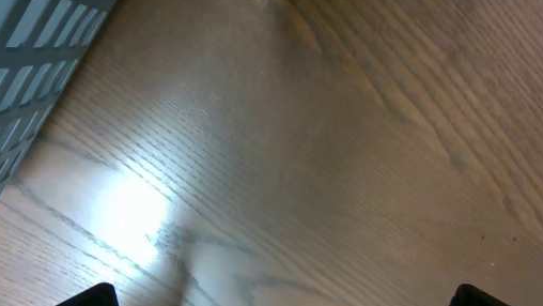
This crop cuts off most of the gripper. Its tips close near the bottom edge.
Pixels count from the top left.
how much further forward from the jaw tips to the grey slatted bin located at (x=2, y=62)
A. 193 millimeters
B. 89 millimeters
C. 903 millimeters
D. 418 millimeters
B
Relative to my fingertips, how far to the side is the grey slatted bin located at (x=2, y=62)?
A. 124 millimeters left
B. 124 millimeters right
A
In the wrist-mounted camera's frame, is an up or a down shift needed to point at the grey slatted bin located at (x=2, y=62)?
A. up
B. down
A
